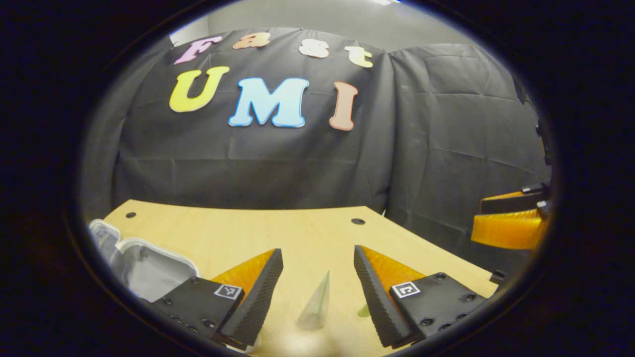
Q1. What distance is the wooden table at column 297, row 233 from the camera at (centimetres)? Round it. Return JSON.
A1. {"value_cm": 54}

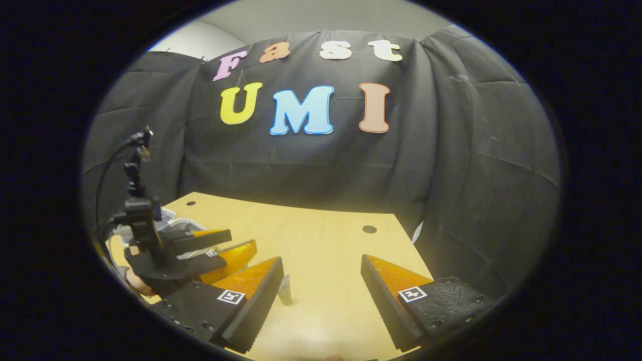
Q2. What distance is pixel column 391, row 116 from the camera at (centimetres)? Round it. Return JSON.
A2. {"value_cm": 66}

